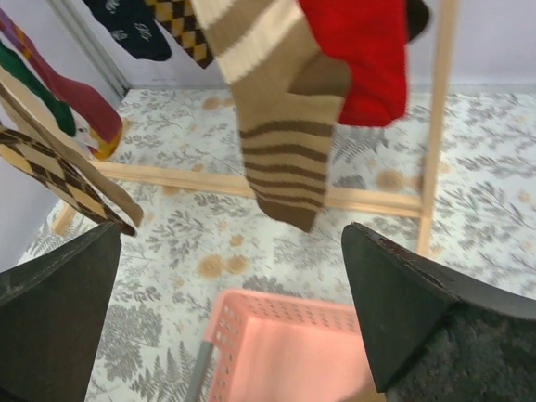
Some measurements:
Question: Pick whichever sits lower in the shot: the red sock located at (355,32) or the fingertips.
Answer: the fingertips

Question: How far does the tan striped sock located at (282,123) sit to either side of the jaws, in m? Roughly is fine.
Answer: 0.04m right

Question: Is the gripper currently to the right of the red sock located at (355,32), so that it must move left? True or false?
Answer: false

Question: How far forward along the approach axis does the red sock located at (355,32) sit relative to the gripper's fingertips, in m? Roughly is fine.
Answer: approximately 0.18m

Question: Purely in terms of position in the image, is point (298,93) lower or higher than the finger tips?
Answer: higher

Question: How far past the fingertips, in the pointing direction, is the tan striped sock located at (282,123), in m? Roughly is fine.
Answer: approximately 0.15m

